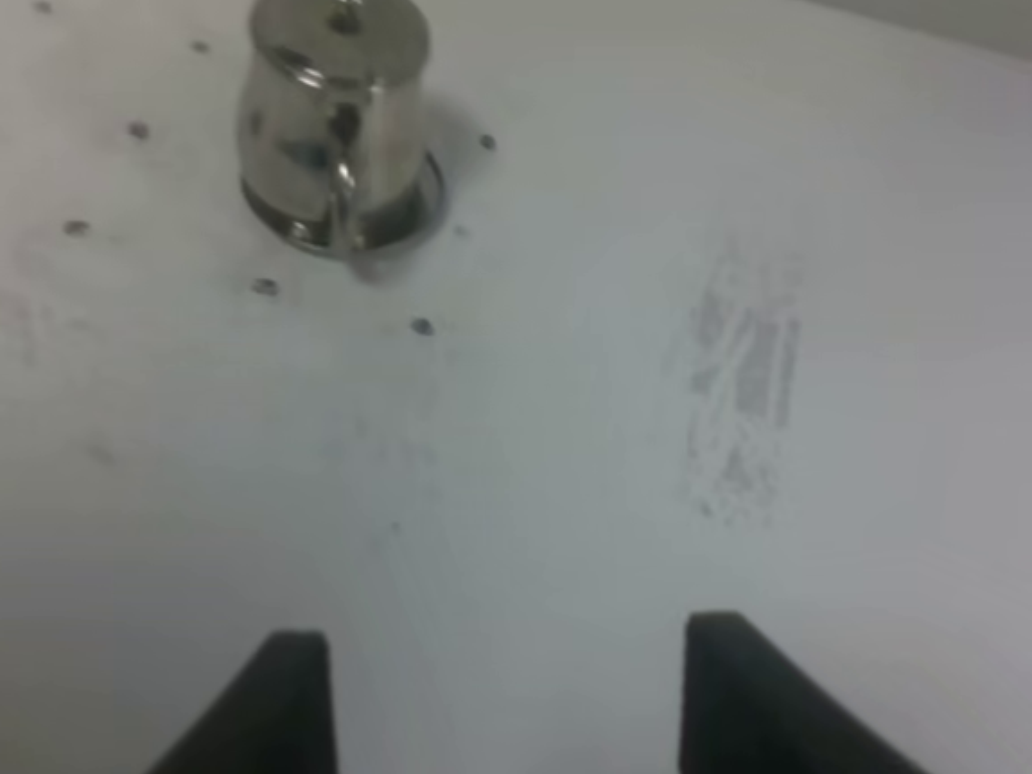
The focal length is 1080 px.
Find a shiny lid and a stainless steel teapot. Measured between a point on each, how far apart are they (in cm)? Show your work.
Shiny lid: at (340, 29), depth ≈ 44.5 cm
Stainless steel teapot: at (340, 169), depth ≈ 45.5 cm
Difference in the image plane ≈ 5.5 cm
Depth difference = 45.5 − 44.5 = 1.0 cm
Straight-line distance = √(difference in the image plane² + depth difference²) = √(5.5² + 1.0²) = 5.6 cm
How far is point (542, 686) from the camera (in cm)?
37.3
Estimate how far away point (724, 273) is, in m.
0.511
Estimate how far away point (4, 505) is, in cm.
39.5
